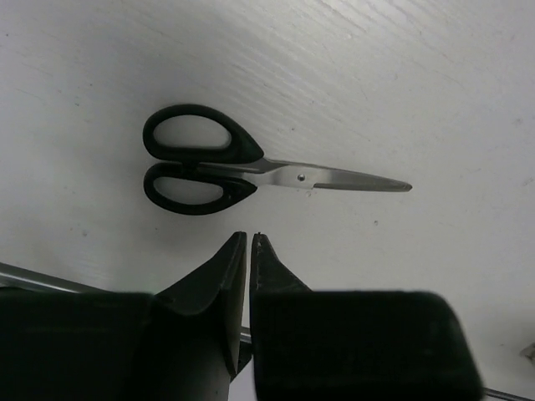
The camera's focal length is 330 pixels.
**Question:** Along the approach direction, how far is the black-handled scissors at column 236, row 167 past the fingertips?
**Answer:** 4.9 cm

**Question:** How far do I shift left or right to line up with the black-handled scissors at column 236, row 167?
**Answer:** 0.8 cm to the left

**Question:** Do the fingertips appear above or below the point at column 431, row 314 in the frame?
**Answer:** above

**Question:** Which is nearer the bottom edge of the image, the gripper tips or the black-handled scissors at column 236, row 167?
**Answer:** the gripper tips

